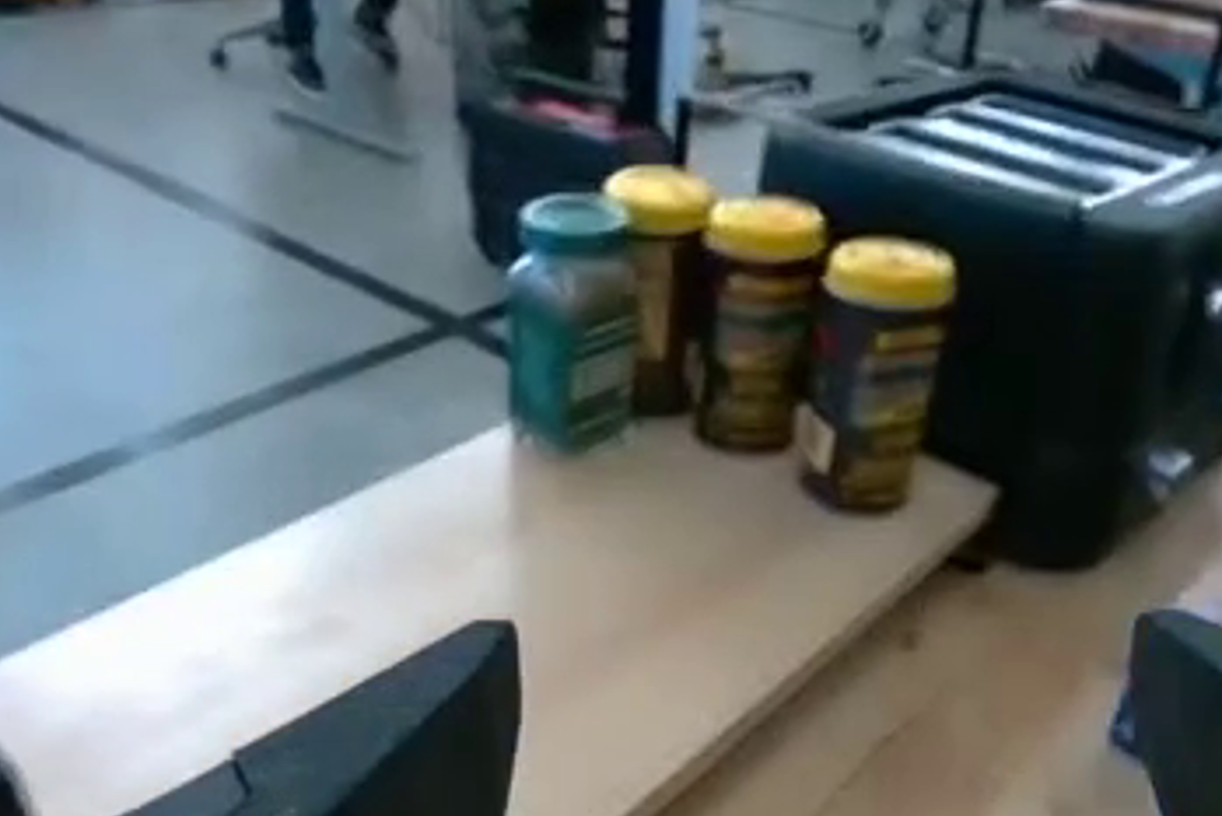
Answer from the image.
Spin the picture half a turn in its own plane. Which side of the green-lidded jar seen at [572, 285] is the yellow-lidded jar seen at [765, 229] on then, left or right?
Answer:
Left
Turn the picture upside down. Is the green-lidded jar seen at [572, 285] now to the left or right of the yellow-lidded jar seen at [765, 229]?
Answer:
Right
